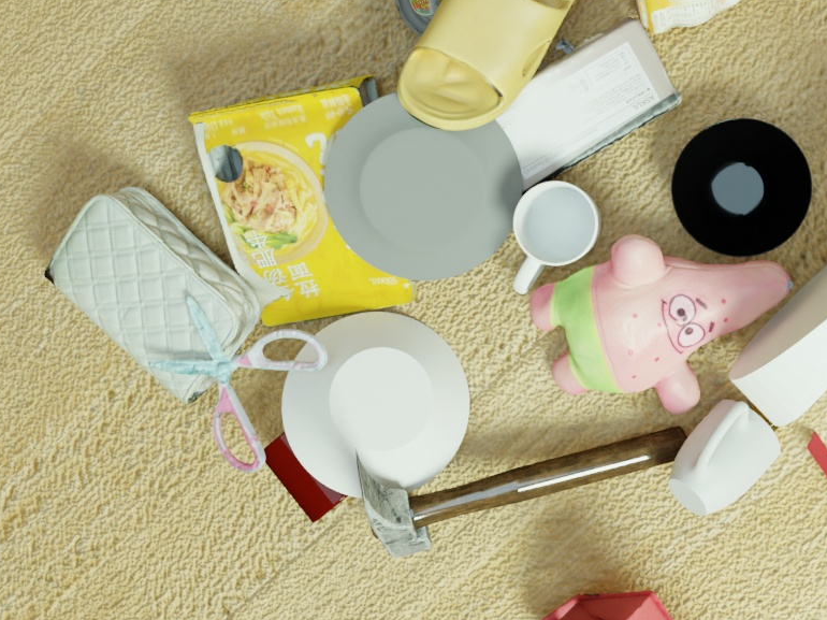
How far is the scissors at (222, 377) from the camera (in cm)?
88.8
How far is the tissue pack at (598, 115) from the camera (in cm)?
91.7
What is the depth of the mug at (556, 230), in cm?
90.1
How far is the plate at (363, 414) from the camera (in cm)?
90.8
